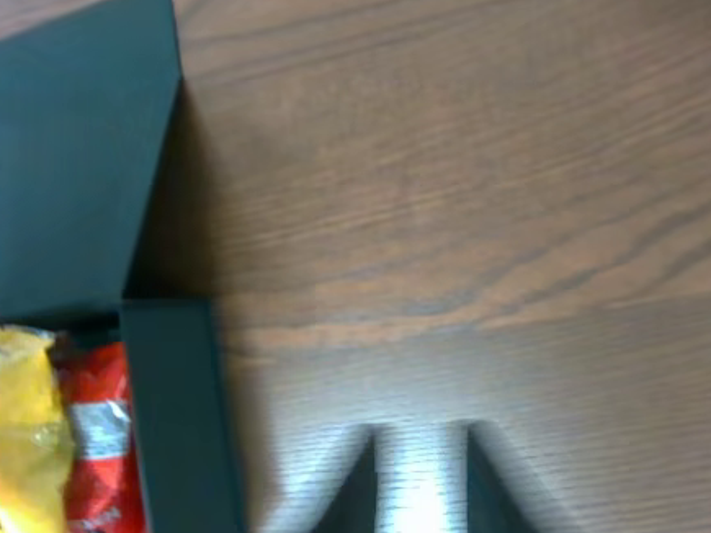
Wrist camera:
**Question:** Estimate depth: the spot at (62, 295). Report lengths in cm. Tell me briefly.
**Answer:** Depth: 33.4 centimeters.

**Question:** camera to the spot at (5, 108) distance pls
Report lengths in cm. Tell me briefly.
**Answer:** Roughly 46.4 centimeters.

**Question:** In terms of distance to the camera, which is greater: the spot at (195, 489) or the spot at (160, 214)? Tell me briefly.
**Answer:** The farther one is the spot at (160, 214).

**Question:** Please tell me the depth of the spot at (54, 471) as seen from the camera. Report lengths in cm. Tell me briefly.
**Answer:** About 31.9 centimeters from the camera.

